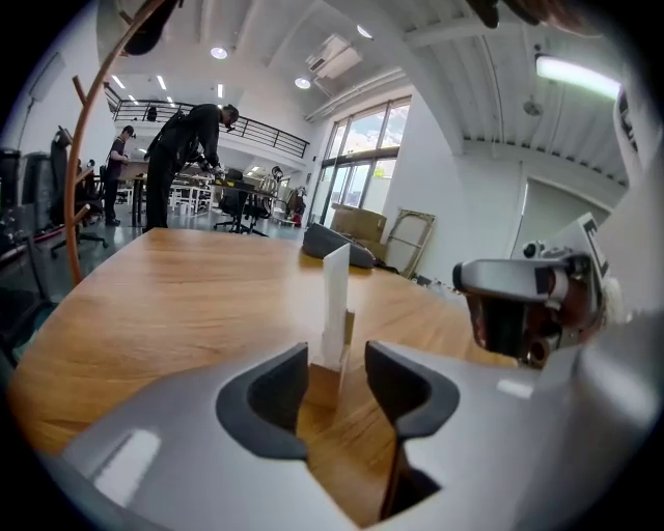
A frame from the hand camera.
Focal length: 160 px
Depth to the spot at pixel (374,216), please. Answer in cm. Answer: roughly 235.3 centimeters
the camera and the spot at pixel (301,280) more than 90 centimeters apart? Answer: no
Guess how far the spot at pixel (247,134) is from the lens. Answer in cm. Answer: roughly 397.2 centimeters
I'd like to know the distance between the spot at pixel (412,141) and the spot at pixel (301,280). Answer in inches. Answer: roughly 142.2 inches
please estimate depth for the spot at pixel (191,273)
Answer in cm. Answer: roughly 25.7 centimeters
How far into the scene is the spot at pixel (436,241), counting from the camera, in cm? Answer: roughly 222.7 centimeters
